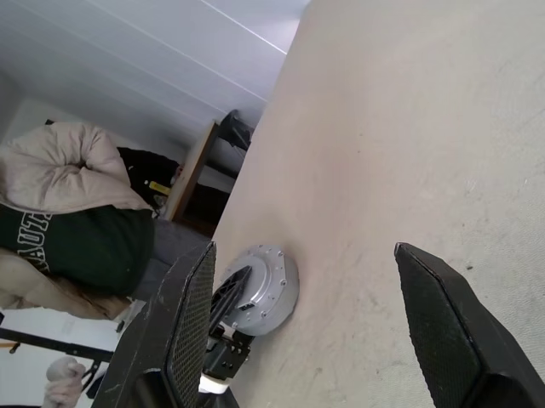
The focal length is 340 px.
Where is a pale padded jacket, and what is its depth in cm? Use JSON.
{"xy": [63, 167], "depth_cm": 113.8}
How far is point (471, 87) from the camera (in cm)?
22.7
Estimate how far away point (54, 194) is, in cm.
106.2
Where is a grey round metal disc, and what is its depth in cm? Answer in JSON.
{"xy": [267, 301], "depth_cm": 31.3}
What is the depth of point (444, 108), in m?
0.242
